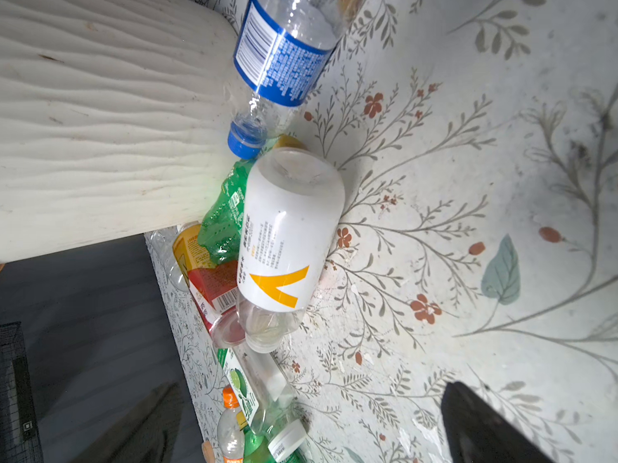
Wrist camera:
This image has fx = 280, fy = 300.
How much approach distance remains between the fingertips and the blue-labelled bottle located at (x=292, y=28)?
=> I'd say 127 millimetres.
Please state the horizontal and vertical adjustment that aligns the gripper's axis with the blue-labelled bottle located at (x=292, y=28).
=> Go 9 millimetres left and 116 millimetres up.
